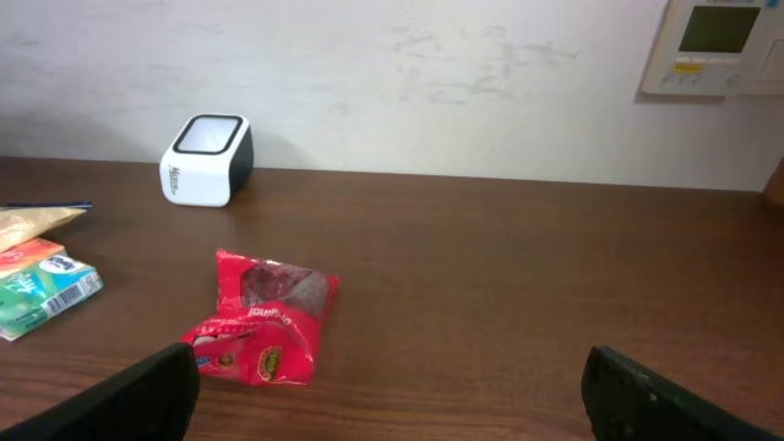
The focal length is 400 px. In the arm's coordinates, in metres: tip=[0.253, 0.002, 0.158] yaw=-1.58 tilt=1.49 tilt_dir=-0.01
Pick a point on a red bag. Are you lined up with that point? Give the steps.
Red bag: pixel (254, 342)
Where the gripper would land, going straight down: below the picture
Gap right in the picture ≈ -0.088 m
Gap up in the picture ≈ 0.128 m
Picture right, in the arm's axes = (cos(yaw), sin(yaw)) = (cos(-1.58), sin(-1.58)) = (-0.009, -1.000)
Picture up, in the arm's axes = (-sin(yaw), cos(yaw)) = (1.000, -0.009)
Move = gap right * picture right + gap up * picture up = -0.088 * (-0.009, -1.000) + 0.128 * (1.000, -0.009) = (0.129, 0.087) m
Target = tip + move = (0.253, 0.002) + (0.129, 0.087) = (0.382, 0.089) m
Length of the move = sqrt(0.129^2 + 0.087^2) = 0.156 m
Lined up (within 0.02 m)? 0.156 >= 0.02, so no
